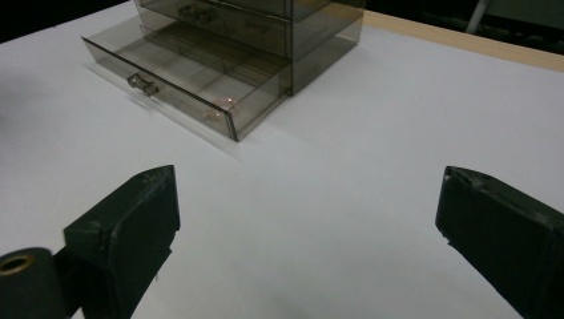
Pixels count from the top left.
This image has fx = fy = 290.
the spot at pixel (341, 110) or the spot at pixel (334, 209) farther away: the spot at pixel (341, 110)
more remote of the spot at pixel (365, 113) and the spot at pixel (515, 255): the spot at pixel (365, 113)
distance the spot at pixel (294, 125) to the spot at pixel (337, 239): 10.7 centimetres
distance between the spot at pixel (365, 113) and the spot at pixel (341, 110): 2.1 centimetres
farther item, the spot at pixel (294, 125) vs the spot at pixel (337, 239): the spot at pixel (294, 125)
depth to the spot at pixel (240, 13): 24.5 centimetres
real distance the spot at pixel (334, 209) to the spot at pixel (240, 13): 18.1 centimetres
